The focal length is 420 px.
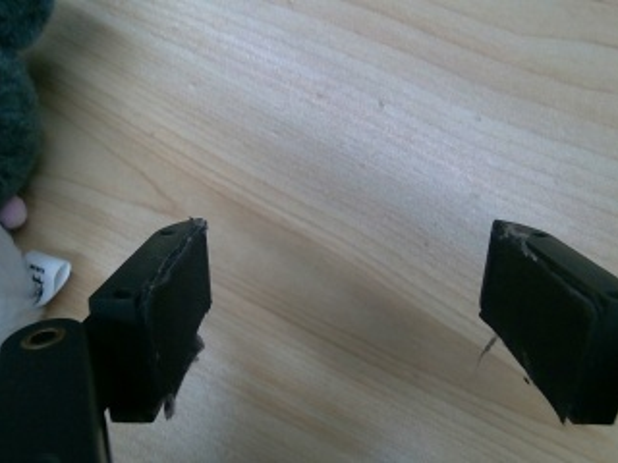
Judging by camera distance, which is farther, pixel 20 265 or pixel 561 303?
pixel 20 265

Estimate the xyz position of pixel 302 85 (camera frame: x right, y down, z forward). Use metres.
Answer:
(-0.002, -0.048, 0.138)

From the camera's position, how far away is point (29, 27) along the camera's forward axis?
10.6 cm

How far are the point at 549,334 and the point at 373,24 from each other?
113 mm

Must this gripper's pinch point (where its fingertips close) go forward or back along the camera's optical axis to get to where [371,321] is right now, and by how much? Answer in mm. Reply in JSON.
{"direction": "forward", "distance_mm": 20}

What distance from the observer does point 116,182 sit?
133 mm

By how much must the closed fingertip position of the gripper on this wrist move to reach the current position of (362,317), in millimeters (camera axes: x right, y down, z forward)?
(7, 21, 20)

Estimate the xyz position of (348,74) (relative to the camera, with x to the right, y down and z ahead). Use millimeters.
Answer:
(13, -52, 139)

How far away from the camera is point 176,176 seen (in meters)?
0.134

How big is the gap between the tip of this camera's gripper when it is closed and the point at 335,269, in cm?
2.2

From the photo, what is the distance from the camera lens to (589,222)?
0.453 feet

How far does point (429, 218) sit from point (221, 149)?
7.1 cm

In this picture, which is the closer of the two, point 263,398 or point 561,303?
point 561,303

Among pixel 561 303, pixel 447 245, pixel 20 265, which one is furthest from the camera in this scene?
pixel 447 245

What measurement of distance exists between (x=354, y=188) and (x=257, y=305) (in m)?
0.048

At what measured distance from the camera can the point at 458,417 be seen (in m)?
0.130

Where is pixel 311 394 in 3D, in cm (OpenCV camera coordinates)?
(0.1, 5.0, 12.9)

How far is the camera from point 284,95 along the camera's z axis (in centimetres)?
13.8

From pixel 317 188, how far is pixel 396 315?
48mm

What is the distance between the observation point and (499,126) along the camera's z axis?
140 millimetres

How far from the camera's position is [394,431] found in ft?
0.424

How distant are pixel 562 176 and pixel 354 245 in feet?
0.244

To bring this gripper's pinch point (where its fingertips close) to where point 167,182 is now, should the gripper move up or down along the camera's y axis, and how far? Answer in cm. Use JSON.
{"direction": "up", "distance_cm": 2.2}

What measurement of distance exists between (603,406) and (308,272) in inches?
3.23

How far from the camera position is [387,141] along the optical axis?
138 millimetres

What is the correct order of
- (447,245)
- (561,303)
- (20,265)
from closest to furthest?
(561,303) → (20,265) → (447,245)
